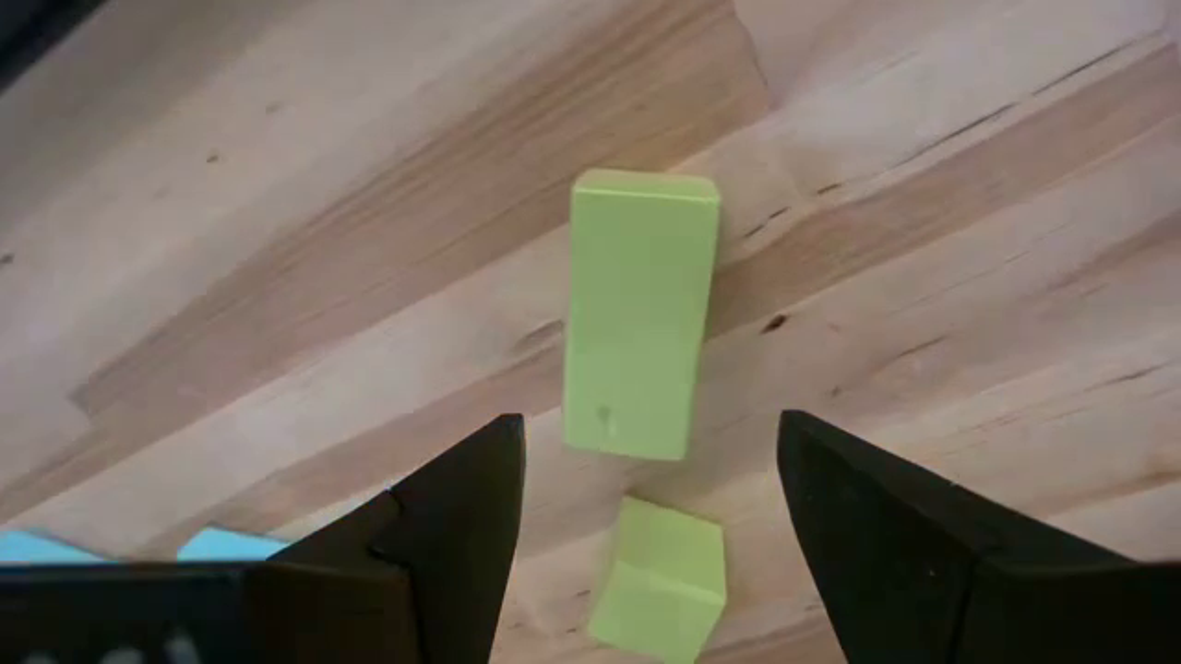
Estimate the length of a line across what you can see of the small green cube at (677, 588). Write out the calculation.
True size: about 3.2 cm
Edges: (607, 567), (726, 603)
Apparent size = sqrt((726 - 607)^2 + (603 - 567)^2) = 124 px
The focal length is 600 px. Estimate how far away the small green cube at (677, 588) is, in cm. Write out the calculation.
Depth = focal length * true size / apparent size = 600 * 3.2 / 124 = 15.5 cm
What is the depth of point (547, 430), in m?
0.175
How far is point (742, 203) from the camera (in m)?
0.144
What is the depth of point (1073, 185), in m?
0.134
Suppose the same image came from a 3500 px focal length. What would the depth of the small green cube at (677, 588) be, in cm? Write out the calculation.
Depth = focal length * true size / apparent size = 3500 * 3.2 / 124 = 90.3 cm
